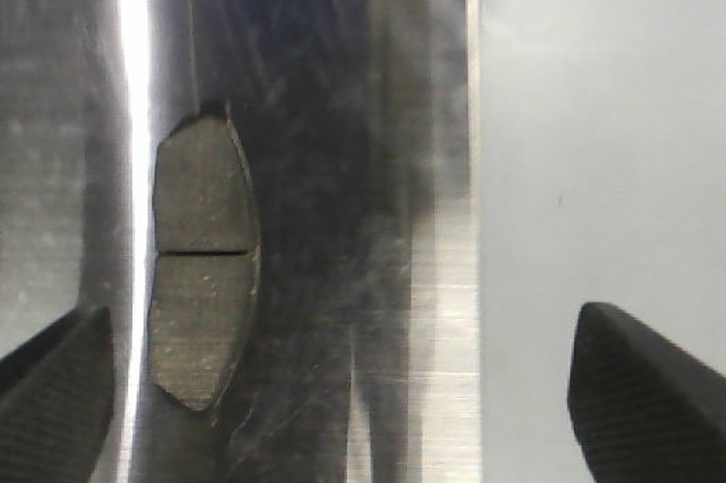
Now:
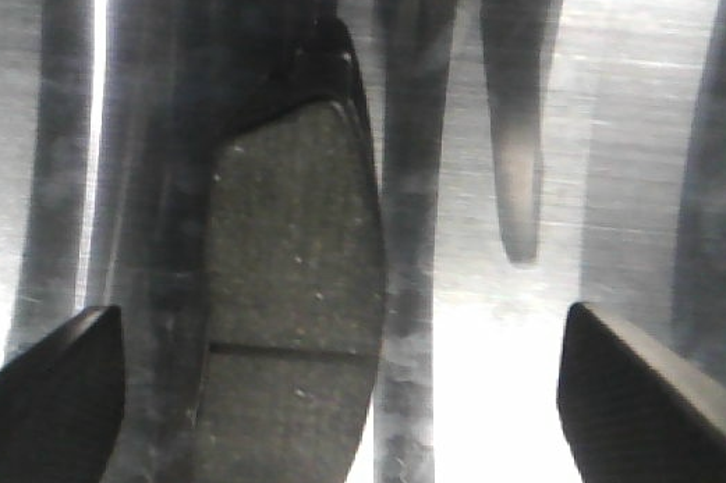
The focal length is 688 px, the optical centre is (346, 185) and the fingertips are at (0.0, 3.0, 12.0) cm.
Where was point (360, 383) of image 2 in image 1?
[238, 269]
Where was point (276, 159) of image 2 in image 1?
[187, 147]
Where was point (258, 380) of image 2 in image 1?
[182, 272]
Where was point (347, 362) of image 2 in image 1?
[230, 256]
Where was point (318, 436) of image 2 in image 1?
[217, 304]
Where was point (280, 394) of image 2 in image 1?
[195, 279]
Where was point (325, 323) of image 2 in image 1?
[216, 234]
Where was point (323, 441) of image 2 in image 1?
[220, 308]
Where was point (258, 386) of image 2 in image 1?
[182, 275]
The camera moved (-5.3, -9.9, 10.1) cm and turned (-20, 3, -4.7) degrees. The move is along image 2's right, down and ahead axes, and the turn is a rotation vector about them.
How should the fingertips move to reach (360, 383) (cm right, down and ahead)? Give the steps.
Same point in image 1: (238, 269)
Lens distortion: small
With the camera's turn undone = (238, 269) rotated by (20, -3, 4.7) degrees = (201, 14)
Shift in y = 14 - 383 = -369 px
Pixels from centre = 14 - 185 = -171 px
Depth = (focal length * move down - pixels from centre * move ahead) / shift = (688 * (-9.9) - (-171) * 10.1) / (-369) = (-6811.2 - (-1727.1)) / (-369) = -5084.1 / (-369) = 13.8 cm
Right of the camera = (x - centre x) * depth / focal length = (360 - 346) * 13.8 / 688 = 0.3 cm
Down from the camera = (y - centre y) * depth / focal length = (383 - 185) * 13.8 / 688 = 4.0 cm
From the fingertips = (right, down, depth) - fingertips = (0.3, 4.0, 13.8) - (0.0, 3.0, 12.0) = (0.3, 1.0, 1.8) cm
Between the fingers? maybe
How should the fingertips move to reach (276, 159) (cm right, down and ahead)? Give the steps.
Same point in image 1: (187, 147)
Lens distortion: small
With the camera's turn undone = (187, 147) rotated by (20, -3, 4.7) degrees = (147, -128)
Shift in y = -128 - 159 = -287 px
Pixels from centre = -128 - 185 = -313 px
Depth = (focal length * move down - pixels from centre * move ahead) / shift = (688 * (-9.9) - (-313) * 10.1) / (-287) = (-6811.2 - (-3161.3)) / (-287) = -3649.9 / (-287) = 12.7 cm
Right of the camera = (x - centre x) * depth / focal length = (276 - 346) * 12.7 / 688 = -1.3 cm
Down from the camera = (y - centre y) * depth / focal length = (159 - 185) * 12.7 / 688 = -0.5 cm
From the fingertips = (right, down, depth) - fingertips = (-1.3, -0.5, 12.7) - (0.0, 3.0, 12.0) = (-1.3, -3.5, 0.7) cm
Between the fingers? no
